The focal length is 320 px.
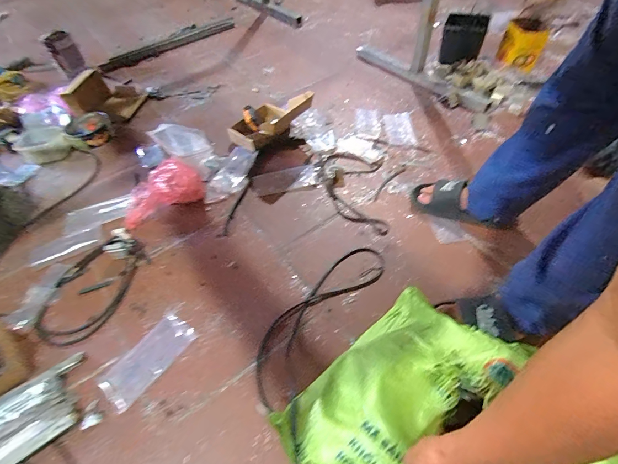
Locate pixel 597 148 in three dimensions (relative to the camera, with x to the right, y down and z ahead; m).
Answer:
(0.543, -0.157, 0.600)

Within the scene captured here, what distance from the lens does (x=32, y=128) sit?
45.41 inches

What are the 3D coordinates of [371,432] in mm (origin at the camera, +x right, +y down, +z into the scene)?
(93, 296, 472)

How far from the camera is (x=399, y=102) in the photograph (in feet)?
3.917

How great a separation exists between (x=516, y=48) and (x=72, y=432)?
1717 mm

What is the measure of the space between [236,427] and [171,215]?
0.588 m

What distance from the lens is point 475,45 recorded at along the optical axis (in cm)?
121.1

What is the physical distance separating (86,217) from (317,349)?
30.16 inches

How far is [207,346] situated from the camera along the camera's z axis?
2.281 ft

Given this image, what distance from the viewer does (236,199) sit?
94.5 cm

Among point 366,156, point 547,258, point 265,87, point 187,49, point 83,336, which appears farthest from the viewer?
point 187,49

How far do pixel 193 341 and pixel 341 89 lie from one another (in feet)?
3.568

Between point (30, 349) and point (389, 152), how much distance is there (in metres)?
1.060

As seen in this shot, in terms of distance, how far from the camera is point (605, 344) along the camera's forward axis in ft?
0.648

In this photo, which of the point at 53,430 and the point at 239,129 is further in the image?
the point at 239,129

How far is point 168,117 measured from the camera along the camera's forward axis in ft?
4.008

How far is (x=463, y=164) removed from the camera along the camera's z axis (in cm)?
100.3

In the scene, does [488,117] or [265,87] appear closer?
[488,117]

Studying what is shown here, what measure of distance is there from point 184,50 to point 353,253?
4.828ft

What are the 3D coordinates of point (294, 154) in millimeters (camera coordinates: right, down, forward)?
(-48, -254, 1055)

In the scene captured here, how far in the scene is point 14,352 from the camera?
2.220 ft

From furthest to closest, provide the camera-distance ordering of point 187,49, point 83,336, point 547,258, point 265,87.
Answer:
point 187,49, point 265,87, point 83,336, point 547,258

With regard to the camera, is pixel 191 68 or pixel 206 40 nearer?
pixel 191 68
